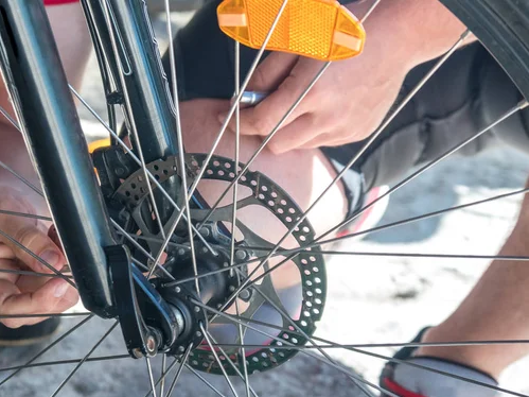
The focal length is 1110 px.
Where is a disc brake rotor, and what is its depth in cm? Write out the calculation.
Location: (246, 249)
Edge pixels: (187, 154), (293, 356)
Size in pixels = sqrt((293 - 187)**2 + (356 - 154)**2) = 228 px
Physical size ~ 15.5 cm
Distance = focal length * physical size / size in pixels = 1110 * 15.5 / 228 = 75.5 cm
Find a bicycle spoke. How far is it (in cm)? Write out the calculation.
Location: (353, 159)
Edge pixels: (224, 306), (468, 30)
Size in pixels = sqrt((468 - 224)**2 + (306 - 30)**2) = 368 px
Physical size ~ 25.1 cm
Distance = focal length * physical size / size in pixels = 1110 * 25.1 / 368 = 75.7 cm
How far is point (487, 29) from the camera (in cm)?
62.1
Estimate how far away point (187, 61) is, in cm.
91.9
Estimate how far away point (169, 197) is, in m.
0.728
